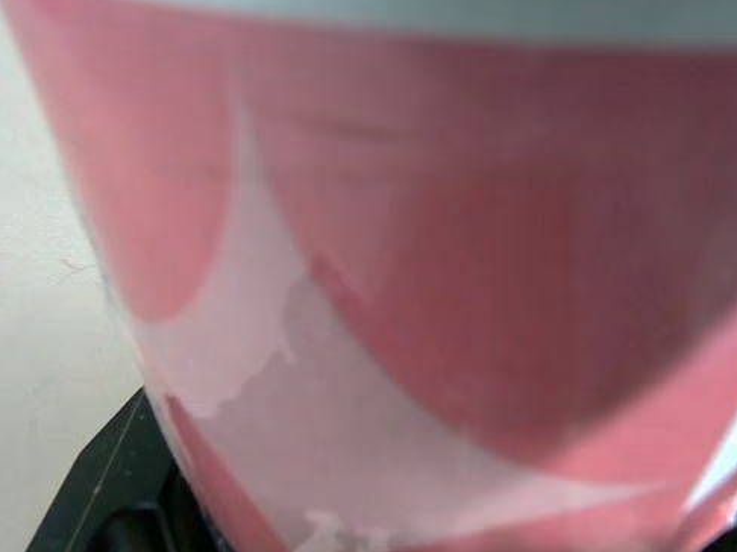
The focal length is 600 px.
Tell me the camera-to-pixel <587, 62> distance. 6.2 centimetres
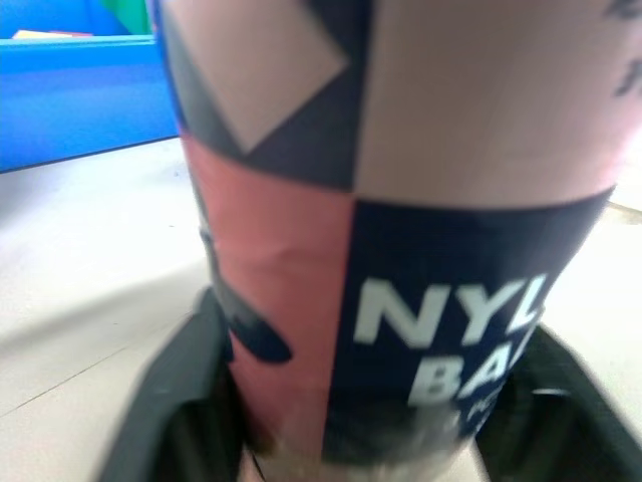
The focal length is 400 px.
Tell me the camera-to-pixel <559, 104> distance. 4.3 centimetres
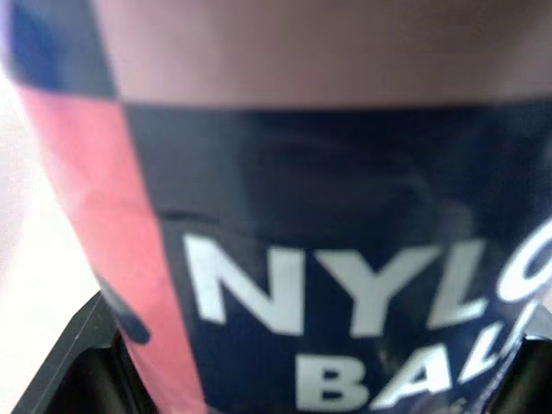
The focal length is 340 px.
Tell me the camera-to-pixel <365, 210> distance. 3.9 centimetres
